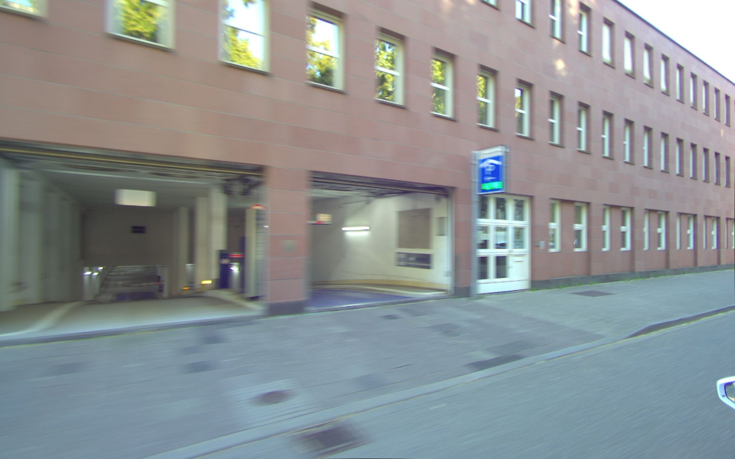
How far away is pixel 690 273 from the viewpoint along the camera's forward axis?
14838 mm

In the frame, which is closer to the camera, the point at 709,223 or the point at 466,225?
the point at 466,225

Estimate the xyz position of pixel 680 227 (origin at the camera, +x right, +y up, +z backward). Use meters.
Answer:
(13.64, 0.19, -16.55)

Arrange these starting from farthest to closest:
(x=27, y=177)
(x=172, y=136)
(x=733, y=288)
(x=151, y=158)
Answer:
1. (x=733, y=288)
2. (x=27, y=177)
3. (x=151, y=158)
4. (x=172, y=136)

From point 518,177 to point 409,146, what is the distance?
3.81 metres

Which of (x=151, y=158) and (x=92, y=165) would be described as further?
(x=92, y=165)

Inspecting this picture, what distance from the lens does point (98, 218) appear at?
22.3m

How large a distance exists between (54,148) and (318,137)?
13.2ft

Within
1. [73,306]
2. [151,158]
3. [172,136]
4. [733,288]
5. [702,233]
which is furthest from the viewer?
[702,233]

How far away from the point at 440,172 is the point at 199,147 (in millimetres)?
5070

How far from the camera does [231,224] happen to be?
26.5 meters

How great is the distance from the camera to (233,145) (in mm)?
6114

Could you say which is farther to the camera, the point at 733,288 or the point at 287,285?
the point at 733,288

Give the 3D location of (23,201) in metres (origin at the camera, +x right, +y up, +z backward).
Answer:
(-8.50, 0.73, -9.23)

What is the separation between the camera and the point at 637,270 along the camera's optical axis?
14.0m

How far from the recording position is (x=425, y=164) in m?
8.34

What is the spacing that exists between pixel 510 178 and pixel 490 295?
3171mm

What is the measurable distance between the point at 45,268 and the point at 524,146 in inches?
584

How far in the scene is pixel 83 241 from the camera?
21.9m

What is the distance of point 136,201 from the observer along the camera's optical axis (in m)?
8.61

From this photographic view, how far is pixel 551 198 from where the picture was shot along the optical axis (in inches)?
447

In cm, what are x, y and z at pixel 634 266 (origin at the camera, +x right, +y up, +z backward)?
(973, -123, -1390)

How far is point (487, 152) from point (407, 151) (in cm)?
188
